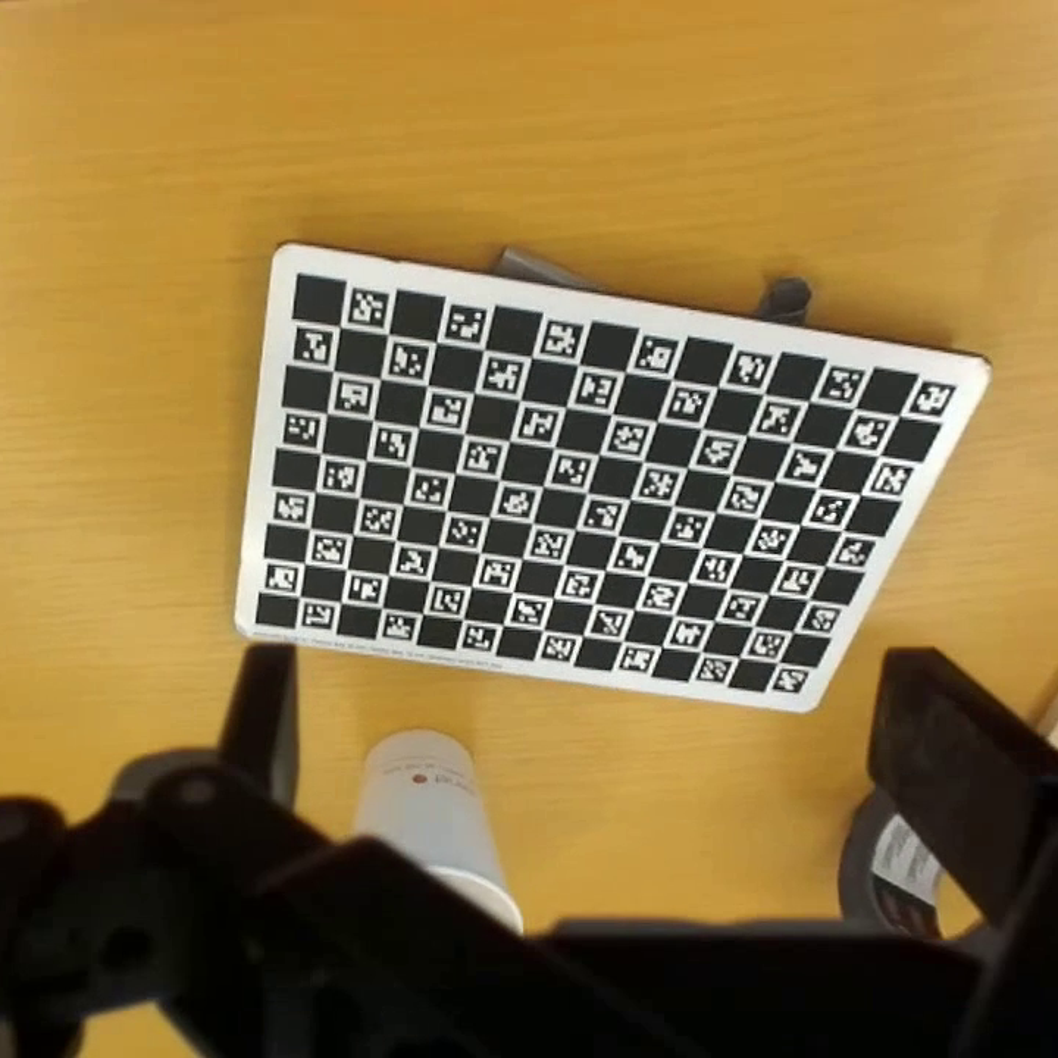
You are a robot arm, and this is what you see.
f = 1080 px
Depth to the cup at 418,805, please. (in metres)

0.507m

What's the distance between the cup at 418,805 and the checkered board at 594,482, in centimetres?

17.2cm

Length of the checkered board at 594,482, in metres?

0.297m

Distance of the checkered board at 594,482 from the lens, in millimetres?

481mm

